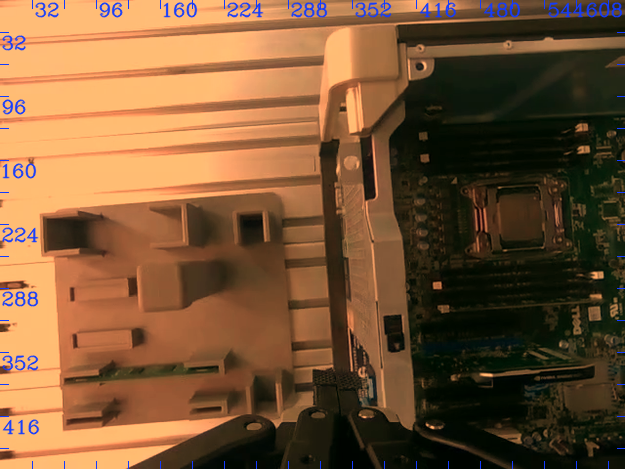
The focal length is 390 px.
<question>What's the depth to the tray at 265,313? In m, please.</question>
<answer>The distance between the lens and the tray at 265,313 is 0.365 m.</answer>
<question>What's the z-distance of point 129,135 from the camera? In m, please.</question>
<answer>Point 129,135 lies at roughly 0.375 m from the camera.</answer>
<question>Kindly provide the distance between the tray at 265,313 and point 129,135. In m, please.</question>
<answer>distance from the tray at 265,313 to point 129,135 is roughly 0.217 m</answer>
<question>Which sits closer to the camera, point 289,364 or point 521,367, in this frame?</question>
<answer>Comparing point 289,364 with point 521,367, the nearer to the camera is point 521,367.</answer>
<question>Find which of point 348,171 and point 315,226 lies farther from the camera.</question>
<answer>Between point 348,171 and point 315,226, the more distant from the lens is point 315,226.</answer>
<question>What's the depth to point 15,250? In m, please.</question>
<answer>Seen from the camera, point 15,250 lies at a depth of 0.370 m.</answer>
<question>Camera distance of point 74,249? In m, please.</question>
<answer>Point 74,249 lies at roughly 0.326 m from the camera.</answer>
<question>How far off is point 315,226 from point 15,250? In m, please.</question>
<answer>The 3D distance between point 15,250 and point 315,226 comes to 0.292 m.</answer>
